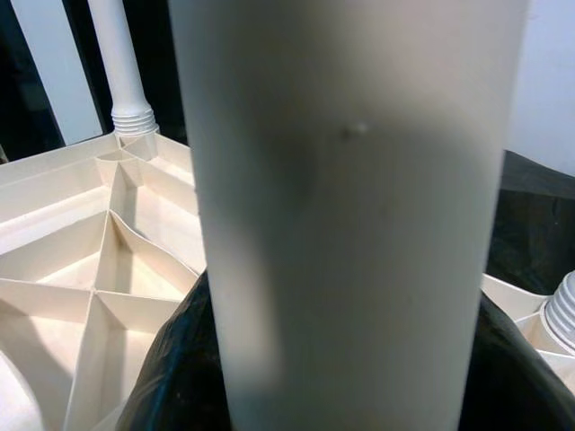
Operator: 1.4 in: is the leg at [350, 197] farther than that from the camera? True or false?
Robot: True.
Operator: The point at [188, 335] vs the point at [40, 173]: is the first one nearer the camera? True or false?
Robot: True.
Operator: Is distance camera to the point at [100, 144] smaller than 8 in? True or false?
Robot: False.
